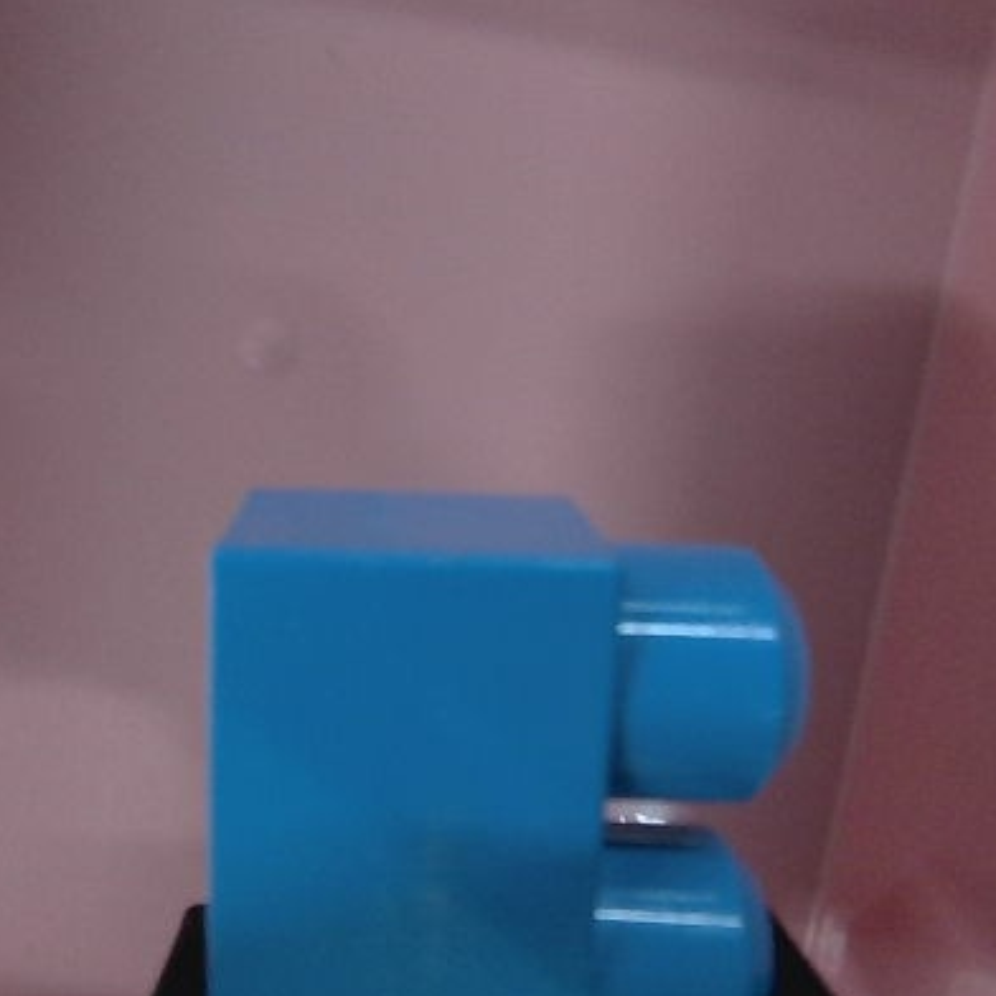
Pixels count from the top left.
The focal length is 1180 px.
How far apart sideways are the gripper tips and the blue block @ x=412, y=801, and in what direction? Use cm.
Maybe 1.1 cm left.

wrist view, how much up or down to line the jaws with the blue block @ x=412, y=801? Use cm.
You need 3.9 cm up.

